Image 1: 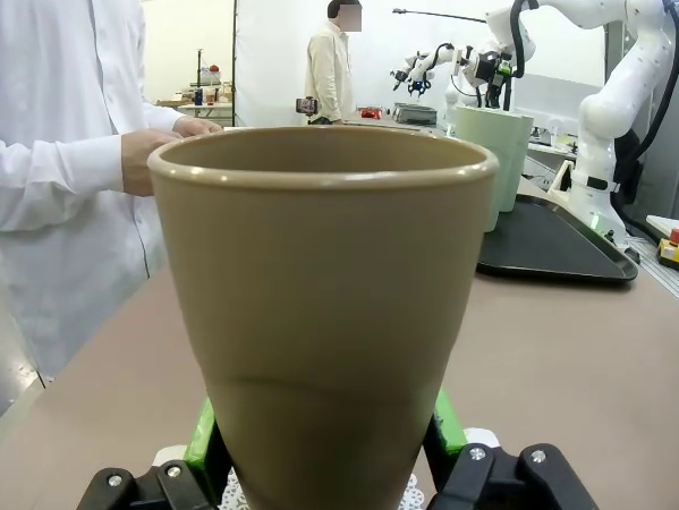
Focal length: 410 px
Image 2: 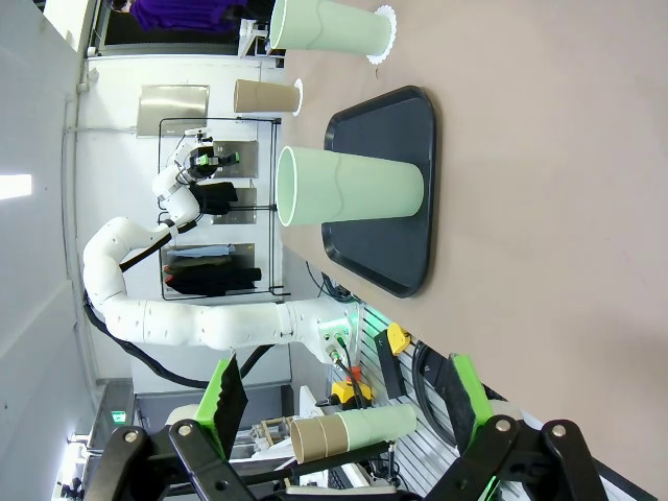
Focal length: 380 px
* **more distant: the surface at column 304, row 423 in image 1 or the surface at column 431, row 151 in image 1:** surface at column 431, row 151 in image 1
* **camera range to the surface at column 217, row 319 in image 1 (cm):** 7.3
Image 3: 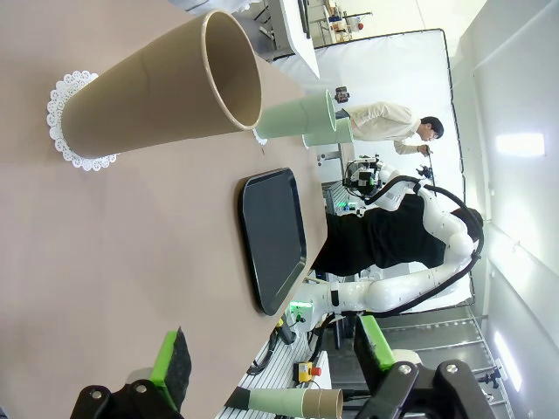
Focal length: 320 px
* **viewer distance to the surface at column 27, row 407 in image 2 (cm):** 211.0
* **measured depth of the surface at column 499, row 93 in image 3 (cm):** 264.4
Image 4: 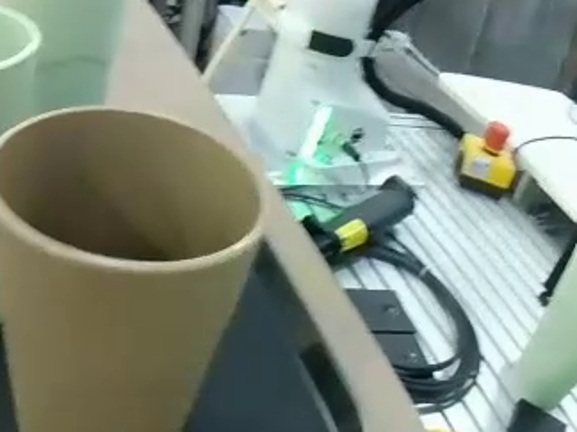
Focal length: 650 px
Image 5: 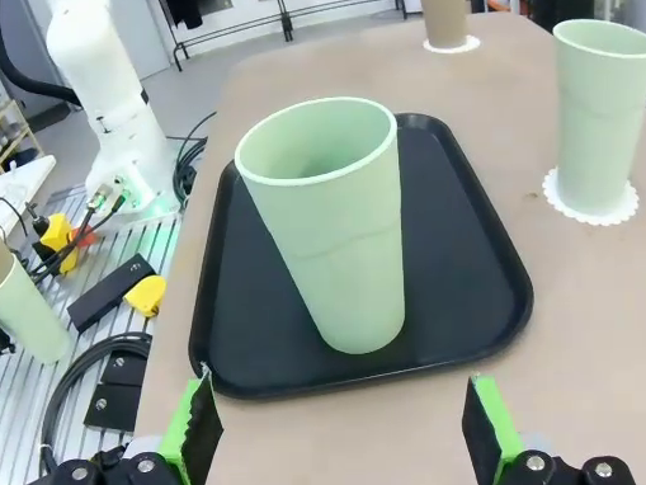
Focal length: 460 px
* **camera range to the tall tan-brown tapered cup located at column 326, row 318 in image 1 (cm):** 6.8
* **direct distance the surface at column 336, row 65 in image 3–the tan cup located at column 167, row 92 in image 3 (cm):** 364.8
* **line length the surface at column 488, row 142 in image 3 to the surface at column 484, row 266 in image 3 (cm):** 160.1
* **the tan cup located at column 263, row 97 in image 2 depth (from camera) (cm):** 84.3
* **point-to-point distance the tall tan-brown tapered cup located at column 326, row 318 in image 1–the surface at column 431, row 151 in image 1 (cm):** 6.2
